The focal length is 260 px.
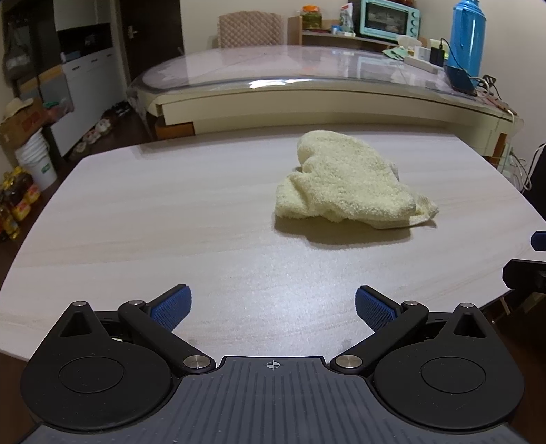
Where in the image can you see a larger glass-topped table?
(306, 76)

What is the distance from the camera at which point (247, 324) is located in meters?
0.175

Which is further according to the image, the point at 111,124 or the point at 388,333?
the point at 111,124

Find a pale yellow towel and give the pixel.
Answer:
(344, 184)

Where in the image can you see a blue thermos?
(466,34)

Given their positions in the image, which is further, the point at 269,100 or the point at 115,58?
the point at 115,58

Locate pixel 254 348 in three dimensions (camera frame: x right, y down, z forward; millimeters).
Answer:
(-13, 86, 161)

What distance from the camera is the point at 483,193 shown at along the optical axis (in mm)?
294

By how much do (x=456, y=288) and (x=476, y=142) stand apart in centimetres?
55.7

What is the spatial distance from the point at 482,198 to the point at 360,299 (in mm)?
316

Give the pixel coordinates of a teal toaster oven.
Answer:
(389,15)

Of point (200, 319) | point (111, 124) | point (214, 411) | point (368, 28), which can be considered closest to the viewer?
point (214, 411)

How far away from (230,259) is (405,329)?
16.8 centimetres

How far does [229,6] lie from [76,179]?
64.18 inches

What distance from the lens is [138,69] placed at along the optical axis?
259.0 centimetres

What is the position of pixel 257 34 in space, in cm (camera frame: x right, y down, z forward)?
(-9.9, -119.4, 133.0)

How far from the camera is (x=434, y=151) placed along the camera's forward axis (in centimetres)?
37.9

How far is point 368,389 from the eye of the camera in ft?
0.158

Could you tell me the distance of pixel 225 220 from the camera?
25.7 centimetres

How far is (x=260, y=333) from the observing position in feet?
0.556

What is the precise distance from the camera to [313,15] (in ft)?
4.071

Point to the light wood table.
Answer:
(168, 217)
